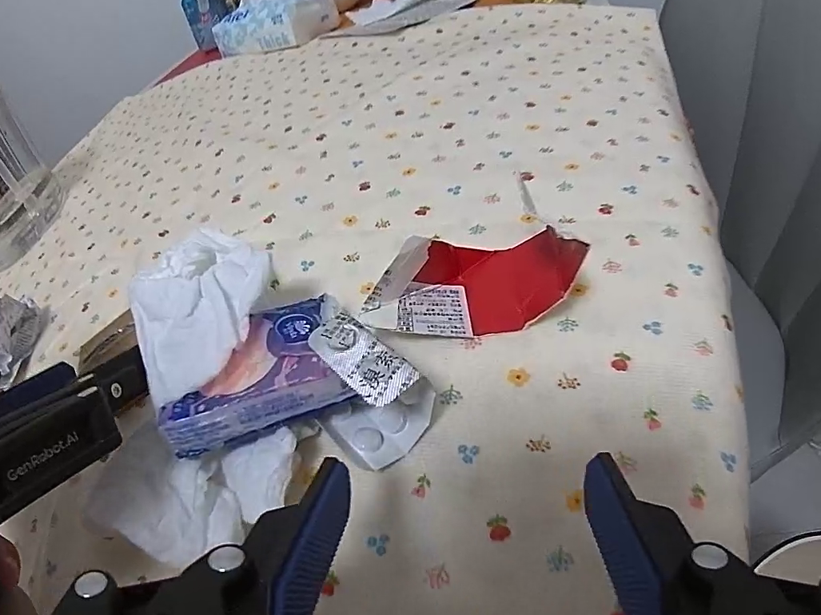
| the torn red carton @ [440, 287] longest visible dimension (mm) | 76 |
